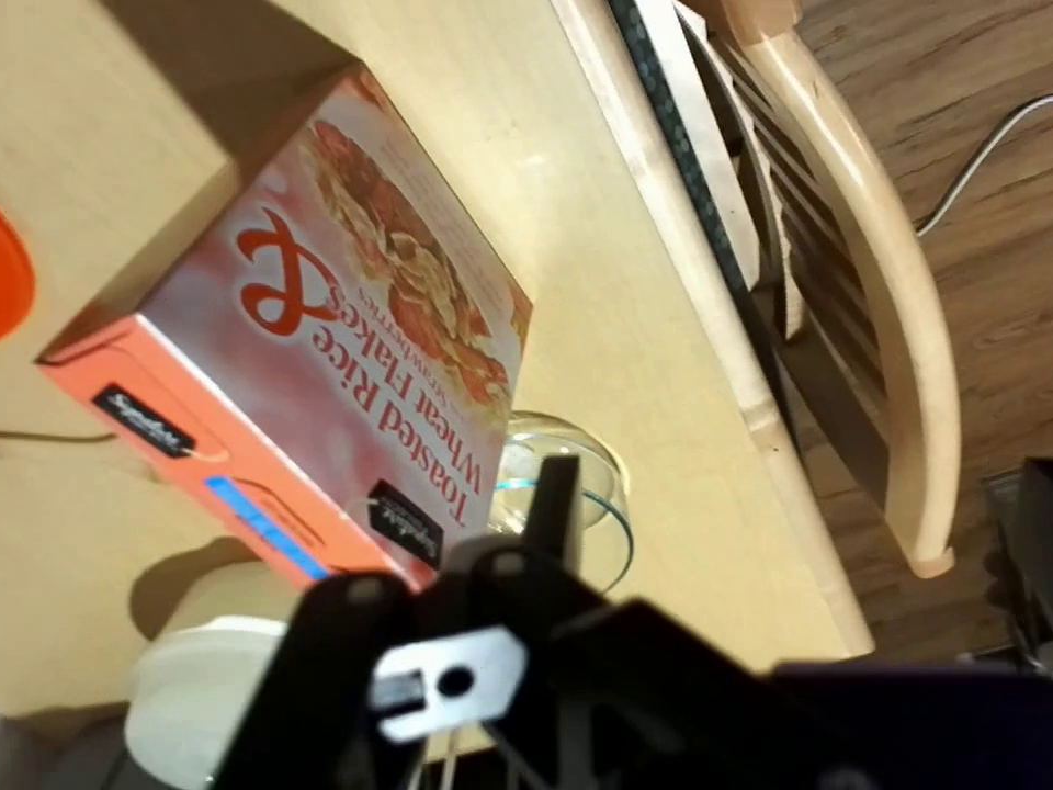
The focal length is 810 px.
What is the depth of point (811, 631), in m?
0.834
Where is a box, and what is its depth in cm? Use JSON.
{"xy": [299, 363], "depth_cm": 31.7}
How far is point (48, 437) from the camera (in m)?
0.636
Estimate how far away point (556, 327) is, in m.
0.586
